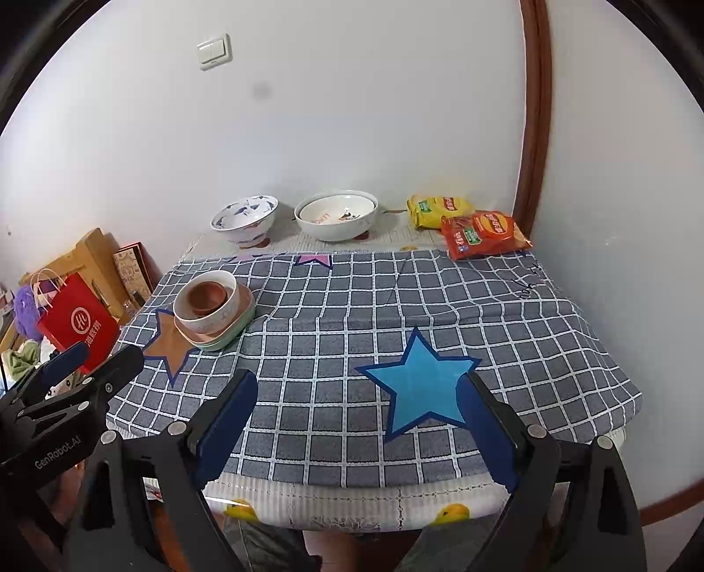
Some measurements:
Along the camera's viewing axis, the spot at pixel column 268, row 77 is 0.459 metres out.
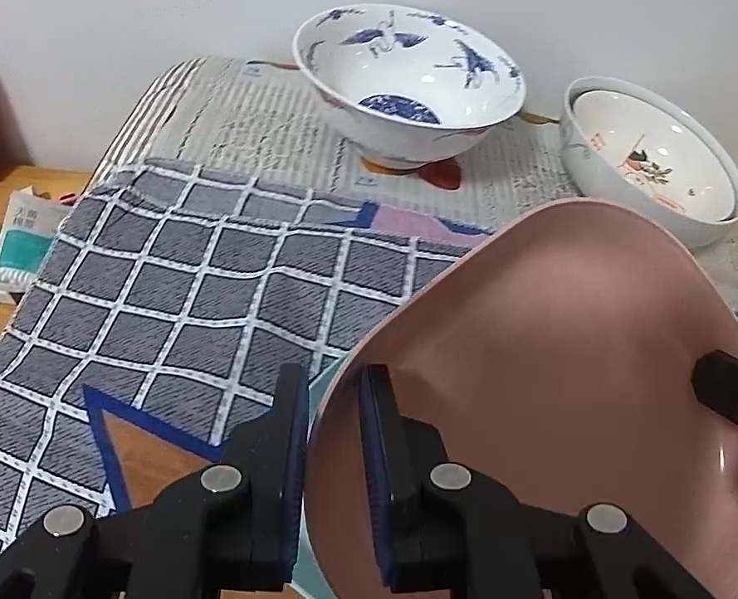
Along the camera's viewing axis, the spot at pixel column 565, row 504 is 0.138 metres out.
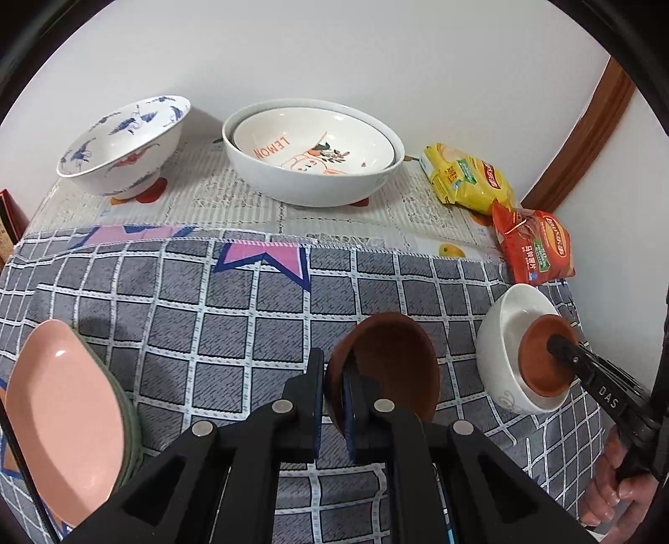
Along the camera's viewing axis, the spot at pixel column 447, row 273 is 0.245 metres out.
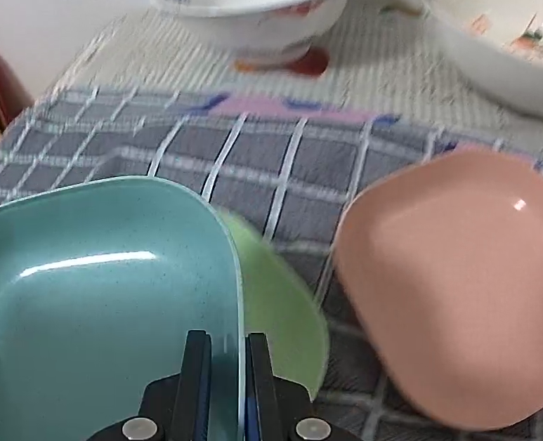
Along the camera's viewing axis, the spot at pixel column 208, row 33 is 0.302 metres out.
